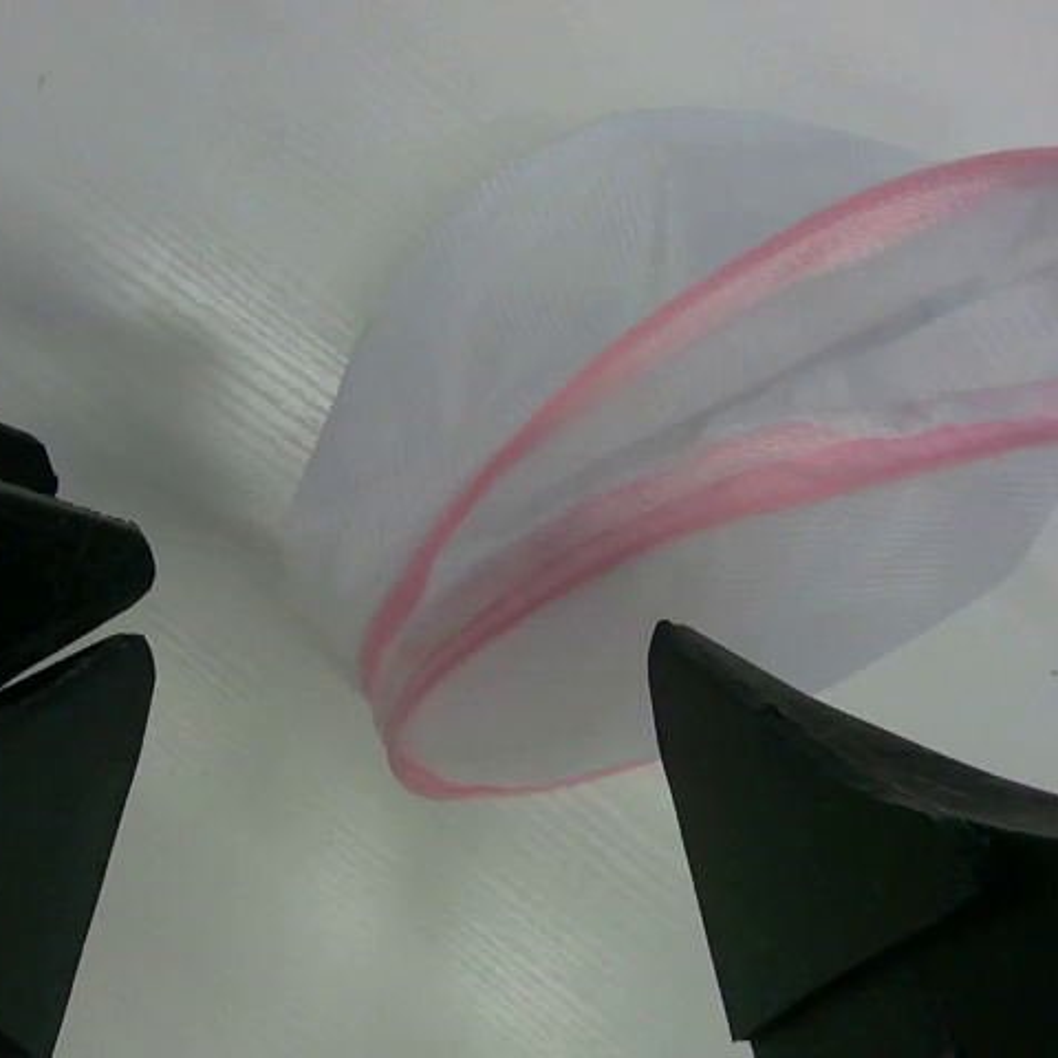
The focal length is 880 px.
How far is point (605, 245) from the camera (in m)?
0.265
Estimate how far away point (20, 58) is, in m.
0.262
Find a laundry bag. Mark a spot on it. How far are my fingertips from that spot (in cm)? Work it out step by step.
Where the fingertips would meet: pixel (399, 648), depth ~ 14.9 cm
Laundry bag: pixel (757, 380), depth ~ 26.5 cm
Forward = object depth - fingertip depth = 26.5 - 14.9 = 11.6 cm
Right of the fingertips ~ 10.5 cm
Down from the fingertips ~ -6.6 cm
Straight-line distance = sqrt(forward**2 + right**2 + down**2) = sqrt(11.6**2 + 10.5**2 + (-6.6)**2) = 17.0 cm
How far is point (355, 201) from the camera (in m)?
0.265
